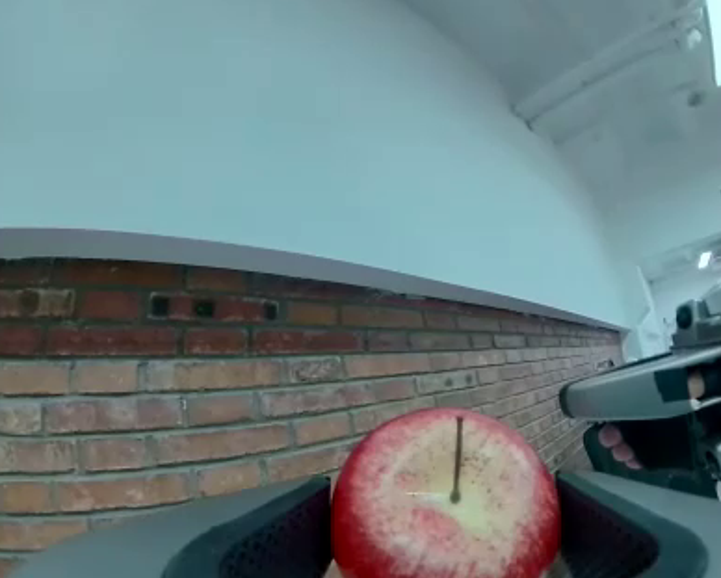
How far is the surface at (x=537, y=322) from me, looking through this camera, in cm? 103.5 cm
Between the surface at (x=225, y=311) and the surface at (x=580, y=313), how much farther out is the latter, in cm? 54.8 cm
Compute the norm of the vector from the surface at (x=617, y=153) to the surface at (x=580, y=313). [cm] 217.3 cm
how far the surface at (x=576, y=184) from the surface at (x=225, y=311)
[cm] 271.1 cm
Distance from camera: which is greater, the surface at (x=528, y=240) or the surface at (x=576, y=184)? the surface at (x=576, y=184)
